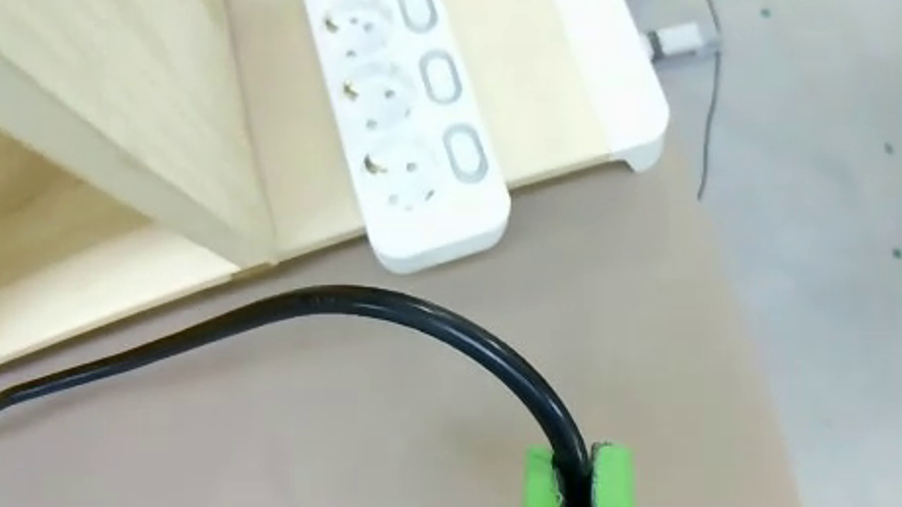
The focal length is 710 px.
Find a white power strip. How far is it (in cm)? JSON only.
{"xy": [431, 189], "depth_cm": 33.1}
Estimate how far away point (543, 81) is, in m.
0.387
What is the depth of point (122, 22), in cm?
18.4
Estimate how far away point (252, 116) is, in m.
0.367
